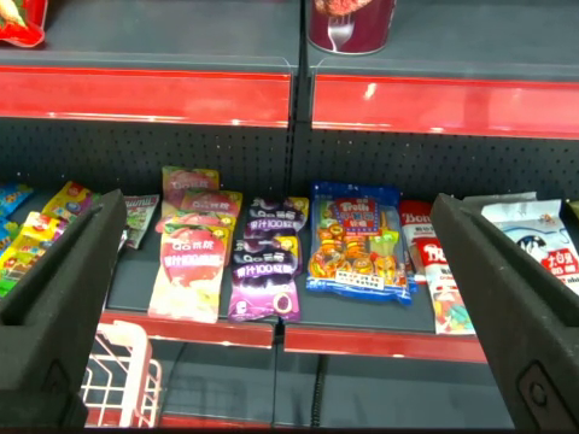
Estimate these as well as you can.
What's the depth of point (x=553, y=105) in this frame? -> It's roughly 35.6 cm from the lens.
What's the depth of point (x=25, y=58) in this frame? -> It's roughly 34.6 cm from the lens.
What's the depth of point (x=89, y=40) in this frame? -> It's roughly 36.2 cm from the lens.
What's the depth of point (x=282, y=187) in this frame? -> It's roughly 79.8 cm from the lens.
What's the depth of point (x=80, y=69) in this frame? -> It's roughly 34.3 cm from the lens.
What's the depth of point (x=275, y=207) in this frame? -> It's roughly 75.2 cm from the lens.
